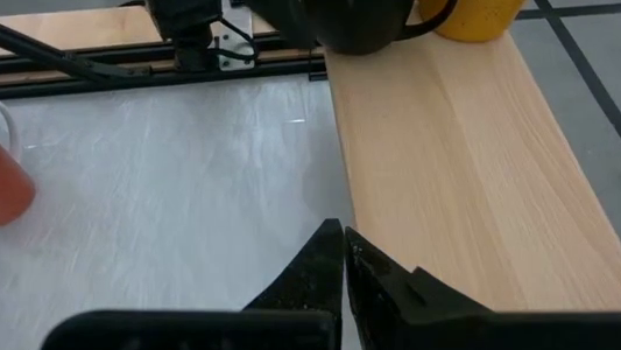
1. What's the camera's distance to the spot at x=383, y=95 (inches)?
13.9 in.
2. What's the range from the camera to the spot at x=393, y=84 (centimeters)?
35.9 cm.
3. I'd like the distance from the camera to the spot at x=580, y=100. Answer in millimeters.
1626 mm.
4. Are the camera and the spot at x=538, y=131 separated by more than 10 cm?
Yes.
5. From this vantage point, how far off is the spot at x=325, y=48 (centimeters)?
38.0 cm.
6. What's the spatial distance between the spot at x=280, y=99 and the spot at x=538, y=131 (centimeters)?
32.3 cm.
